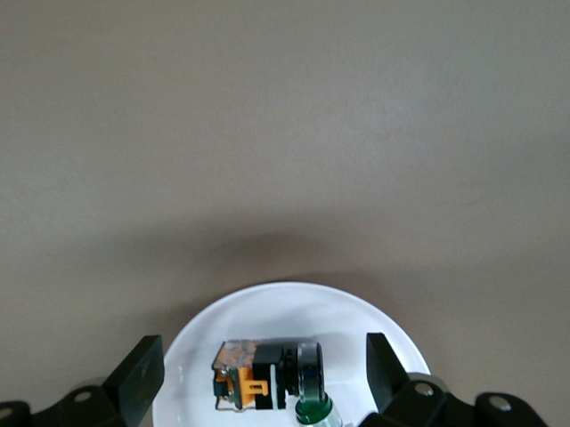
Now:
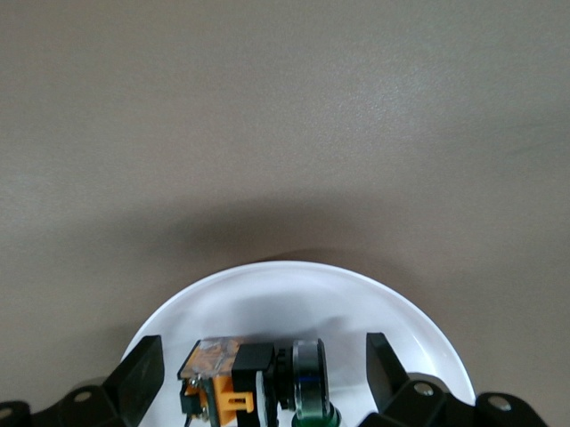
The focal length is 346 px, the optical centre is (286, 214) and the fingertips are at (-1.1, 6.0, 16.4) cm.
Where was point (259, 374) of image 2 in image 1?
[273, 367]
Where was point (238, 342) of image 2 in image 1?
[254, 343]
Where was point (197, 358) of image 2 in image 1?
[224, 354]
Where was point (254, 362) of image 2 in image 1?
[269, 358]
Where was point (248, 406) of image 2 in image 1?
[264, 390]
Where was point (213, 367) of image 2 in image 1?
[237, 361]
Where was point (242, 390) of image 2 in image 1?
[260, 379]
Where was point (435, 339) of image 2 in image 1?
[406, 346]
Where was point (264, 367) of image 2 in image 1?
[276, 362]
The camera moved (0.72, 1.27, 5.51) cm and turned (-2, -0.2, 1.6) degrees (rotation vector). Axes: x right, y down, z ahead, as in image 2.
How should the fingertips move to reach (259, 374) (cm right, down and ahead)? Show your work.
In image 1: (273, 367)
Lens distortion: small
Without the rotation = (273, 367) rotated by (2, 0.2, -1.6) degrees = (278, 353)
Shift in y = 353 − 374 = -21 px
Pixels from centre = 353 − 214 = 139 px
Depth = (focal length × move down − pixels from centre × move ahead) / shift = (346 × 1.27 − 139 × 5.51) / (-21) = (439.42 − 765.89) / (-21) = -326.47 / (-21) = 15.5 cm
Right of the camera = (x − centre x) × depth / focal length = (259 − 286) × 15.5 / 346 = -1.2 cm
Down from the camera = (y − centre y) × depth / focal length = (374 − 214) × 15.5 / 346 = 7.2 cm
From the fingertips = (right, down, depth) − fingertips = (-1.2, 7.2, 15.5) − (-1.1, 6.0, 16.4) = (-0.1, 1.2, -0.9) cm
If I closed now, would that point be between the fingertips? maybe
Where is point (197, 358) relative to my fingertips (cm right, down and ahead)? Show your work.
In image 1: (224, 354)
Lens distortion: small
Without the rotation = (224, 354) rotated by (2, 0.2, -1.6) degrees = (230, 342)
Shift in x = 230 − 197 = 33 px
Pixels from centre = 230 − 286 = -56 px
Depth = (focal length × move right − pixels from centre × move ahead) / shift = (346 × 0.72 − (-56) × 5.51) / 33 = (249.12 − (-308.56)) / 33 = 557.68 / 33 = 16.9 cm
Right of the camera = (x − centre x) × depth / focal length = (197 − 286) × 16.9 / 346 = -4.3 cm
Down from the camera = (y − centre y) × depth / focal length = (358 − 214) × 16.9 / 346 = 7.0 cm
From the fingertips = (right, down, depth) − fingertips = (-4.3, 7.0, 16.9) − (-1.1, 6.0, 16.4) = (-3.2, 1.0, 0.5) cm
If I closed now, would that point be between the fingertips? maybe
